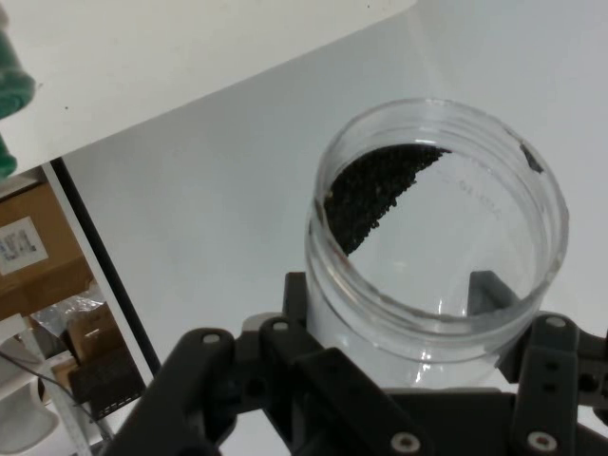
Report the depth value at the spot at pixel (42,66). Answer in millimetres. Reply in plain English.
The distance from the camera to the spot at pixel (42,66) is 446 mm.

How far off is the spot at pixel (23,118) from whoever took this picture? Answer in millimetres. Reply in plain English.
The spot at pixel (23,118) appears at a camera distance of 538 mm.

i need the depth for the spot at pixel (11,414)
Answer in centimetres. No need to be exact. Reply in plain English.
From where the picture was taken, the spot at pixel (11,414) is about 210 cm away.

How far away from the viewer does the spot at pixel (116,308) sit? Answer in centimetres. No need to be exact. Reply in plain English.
The spot at pixel (116,308) lies at roughly 92 cm from the camera.

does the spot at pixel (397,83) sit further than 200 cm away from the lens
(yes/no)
no

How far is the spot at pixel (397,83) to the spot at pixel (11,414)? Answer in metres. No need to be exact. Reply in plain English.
From the spot at pixel (397,83) to the spot at pixel (11,414) it is 1.87 m.

